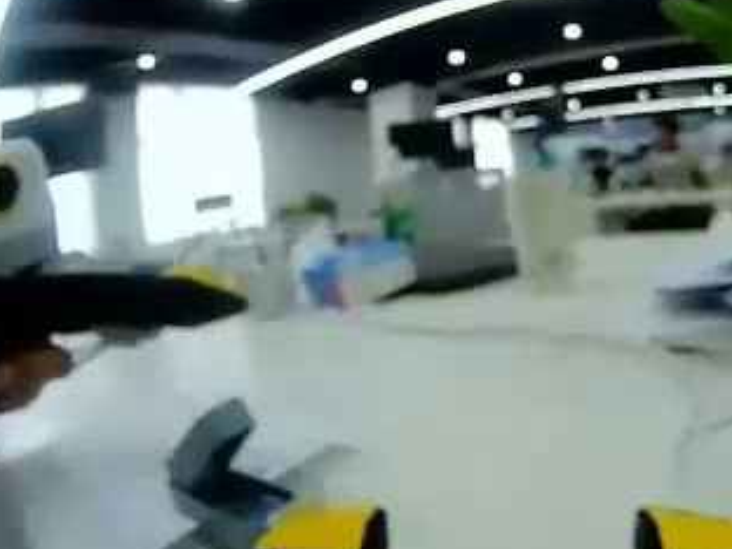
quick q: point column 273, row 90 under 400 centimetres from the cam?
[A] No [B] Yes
[A]
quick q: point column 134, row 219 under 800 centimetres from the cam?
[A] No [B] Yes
[B]
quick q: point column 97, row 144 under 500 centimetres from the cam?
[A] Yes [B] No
[A]
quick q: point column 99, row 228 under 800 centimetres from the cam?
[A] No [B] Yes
[B]
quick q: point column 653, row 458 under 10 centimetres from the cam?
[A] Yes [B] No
[B]
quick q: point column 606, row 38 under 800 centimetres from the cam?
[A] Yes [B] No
[A]
